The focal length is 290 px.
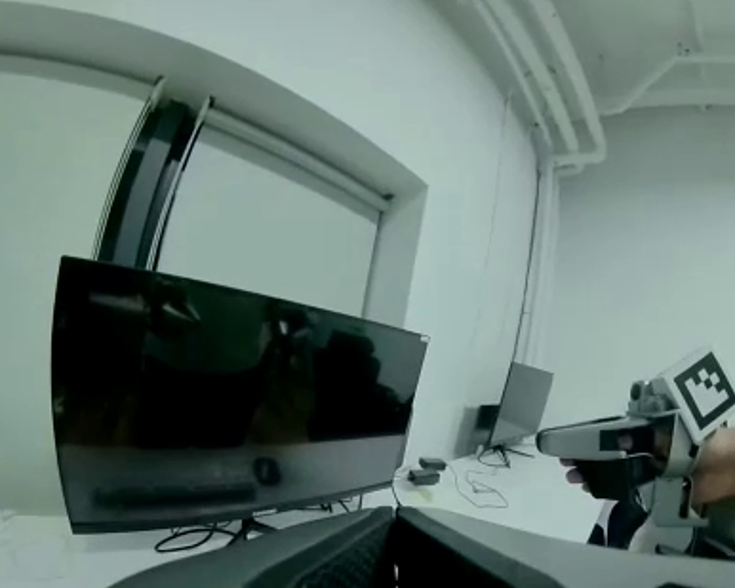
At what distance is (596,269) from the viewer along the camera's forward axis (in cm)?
166.6

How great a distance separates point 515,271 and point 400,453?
1.39m

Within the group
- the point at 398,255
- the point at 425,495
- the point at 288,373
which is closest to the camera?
the point at 288,373

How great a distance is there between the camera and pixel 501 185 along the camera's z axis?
1.47 meters

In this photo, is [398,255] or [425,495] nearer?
[425,495]

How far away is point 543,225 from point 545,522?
1.76 meters

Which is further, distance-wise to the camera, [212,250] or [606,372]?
[606,372]

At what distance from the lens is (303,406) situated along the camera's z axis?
43.0 cm

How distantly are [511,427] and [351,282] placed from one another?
3.015 ft

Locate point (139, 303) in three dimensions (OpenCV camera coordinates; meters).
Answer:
(-0.265, -0.002, 0.299)

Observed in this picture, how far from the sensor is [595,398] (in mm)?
1450

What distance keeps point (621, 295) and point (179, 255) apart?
226.2 cm

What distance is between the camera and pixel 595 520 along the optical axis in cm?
57.3

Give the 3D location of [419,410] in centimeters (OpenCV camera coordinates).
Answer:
(19.4, 43.0, 100.2)

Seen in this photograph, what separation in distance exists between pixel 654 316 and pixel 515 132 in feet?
4.68

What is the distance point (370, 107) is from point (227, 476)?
102.3 cm

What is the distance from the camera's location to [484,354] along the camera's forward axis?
1347 millimetres

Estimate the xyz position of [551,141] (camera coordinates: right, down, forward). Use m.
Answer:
(1.222, -1.124, 1.766)

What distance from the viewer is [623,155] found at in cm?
169.8

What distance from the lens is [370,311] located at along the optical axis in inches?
42.28

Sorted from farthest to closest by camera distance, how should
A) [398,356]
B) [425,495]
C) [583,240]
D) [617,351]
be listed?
[583,240] > [617,351] > [425,495] > [398,356]

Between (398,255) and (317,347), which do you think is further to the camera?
(398,255)

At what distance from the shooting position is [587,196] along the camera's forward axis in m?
1.83
